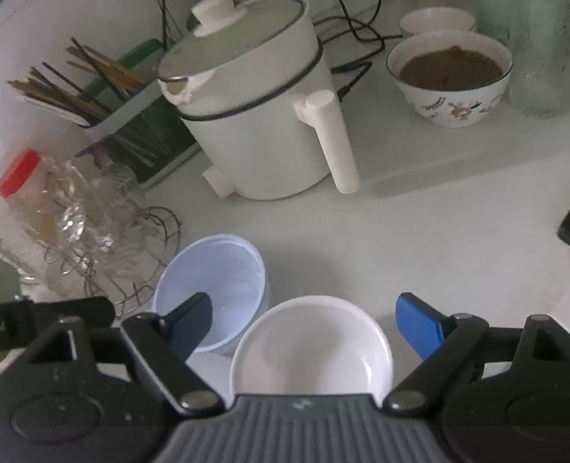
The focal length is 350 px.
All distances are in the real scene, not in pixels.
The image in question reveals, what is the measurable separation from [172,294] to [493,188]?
33.9 centimetres

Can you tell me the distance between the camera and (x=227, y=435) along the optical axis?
0.049 meters

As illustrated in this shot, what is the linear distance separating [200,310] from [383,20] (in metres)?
0.682

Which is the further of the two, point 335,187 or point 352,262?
point 335,187

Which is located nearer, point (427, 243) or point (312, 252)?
point (427, 243)

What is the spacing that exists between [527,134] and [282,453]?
42.1 cm

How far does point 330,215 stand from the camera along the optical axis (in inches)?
14.35

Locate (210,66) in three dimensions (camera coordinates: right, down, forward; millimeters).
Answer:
(-63, -136, 265)

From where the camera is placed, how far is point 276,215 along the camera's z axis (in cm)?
39.1

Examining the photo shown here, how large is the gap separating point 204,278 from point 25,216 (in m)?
0.301

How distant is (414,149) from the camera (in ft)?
1.227

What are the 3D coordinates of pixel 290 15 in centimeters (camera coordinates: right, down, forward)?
(0.3, -19.8, 28.0)

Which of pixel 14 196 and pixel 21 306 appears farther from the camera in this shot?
pixel 14 196

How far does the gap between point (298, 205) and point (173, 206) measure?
0.614 ft

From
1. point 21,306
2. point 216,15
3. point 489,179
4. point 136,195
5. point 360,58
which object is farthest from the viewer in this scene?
point 360,58

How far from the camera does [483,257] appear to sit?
0.275m

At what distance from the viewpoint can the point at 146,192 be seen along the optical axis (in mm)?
513

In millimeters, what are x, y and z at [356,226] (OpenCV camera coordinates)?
(71, -5, 345)

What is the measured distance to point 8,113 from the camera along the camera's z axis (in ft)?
1.317

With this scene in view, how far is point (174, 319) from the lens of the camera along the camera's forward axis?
4.04 inches

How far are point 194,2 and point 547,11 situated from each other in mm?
465

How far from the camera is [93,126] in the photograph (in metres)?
0.415

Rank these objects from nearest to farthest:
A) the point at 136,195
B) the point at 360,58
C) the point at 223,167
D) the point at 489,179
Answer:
the point at 489,179
the point at 223,167
the point at 136,195
the point at 360,58
